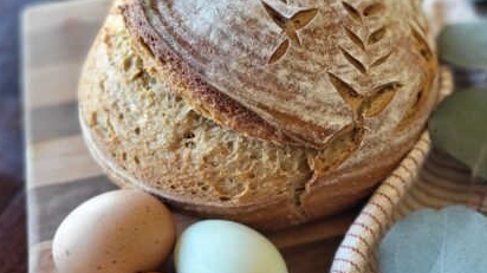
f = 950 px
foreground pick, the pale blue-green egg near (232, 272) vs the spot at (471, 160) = pale blue-green egg near (232, 272)
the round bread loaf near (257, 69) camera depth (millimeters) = 424
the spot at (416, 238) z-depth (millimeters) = 430
